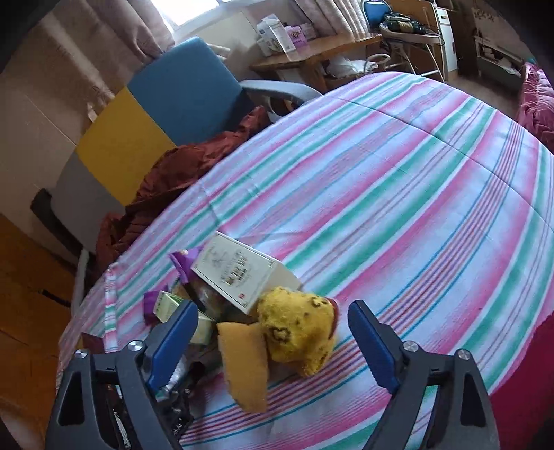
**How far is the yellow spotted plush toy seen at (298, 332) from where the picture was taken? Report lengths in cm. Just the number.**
12.6

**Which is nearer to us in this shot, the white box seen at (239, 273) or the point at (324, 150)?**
white box seen at (239, 273)

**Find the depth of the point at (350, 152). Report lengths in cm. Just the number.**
26.5

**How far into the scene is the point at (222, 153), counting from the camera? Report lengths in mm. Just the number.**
467

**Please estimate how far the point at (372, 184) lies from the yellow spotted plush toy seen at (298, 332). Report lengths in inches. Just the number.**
7.4

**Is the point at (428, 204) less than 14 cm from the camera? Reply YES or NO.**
NO

